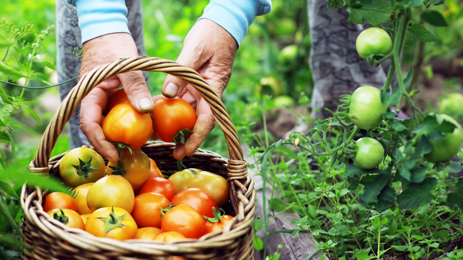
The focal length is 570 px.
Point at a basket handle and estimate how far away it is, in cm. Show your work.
Position in the image: (123, 68)
Edge pixels: (54, 114), (214, 93)
Size in the image = √((214 - 54)² + (114 - 93)²) = 161 px
Real size ≈ 24.0 cm
Depth = focal length × real size / size in the image = 570 × 24.0 / 161 = 85.0 cm
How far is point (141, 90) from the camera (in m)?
0.895
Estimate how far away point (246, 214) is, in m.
0.839
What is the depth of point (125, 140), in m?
0.874
